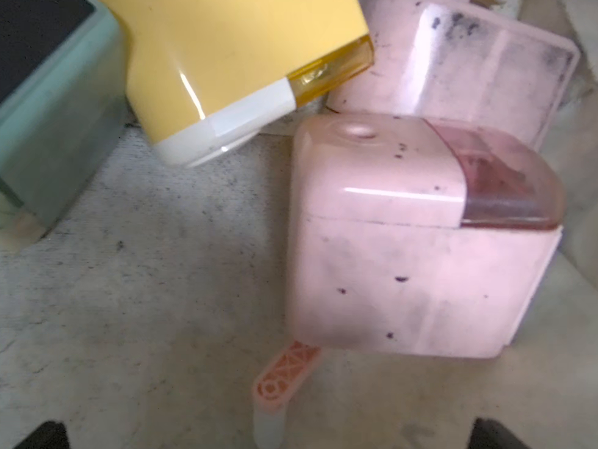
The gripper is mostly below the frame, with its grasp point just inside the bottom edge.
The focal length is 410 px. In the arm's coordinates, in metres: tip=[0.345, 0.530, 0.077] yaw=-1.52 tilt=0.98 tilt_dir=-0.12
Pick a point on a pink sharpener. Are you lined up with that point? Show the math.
Pink sharpener: pixel (417, 251)
Spot straight below the gripper: (229, 444)
Error right in the picture ≈ 0.040 m
Error up in the picture ≈ 0.046 m
Picture right, in the arm's axes = (cos(yaw), sin(yaw)) = (cos(-1.52), sin(-1.52)) = (0.051, -0.999)
Picture up, in the arm's axes = (-sin(yaw), cos(yaw)) = (0.999, 0.051)
Move = error right * picture right + error up * picture up = 0.040 * (0.051, -0.999) + 0.046 * (0.999, 0.051) = (0.048, -0.038) m
Target = tip + move = (0.345, 0.530) + (0.048, -0.038) = (0.393, 0.492) m
Distance to move = sqrt(0.048^2 + (-0.038)^2) = 0.061 m
Lined up (within 0.02 m)? 0.061 >= 0.02, so no
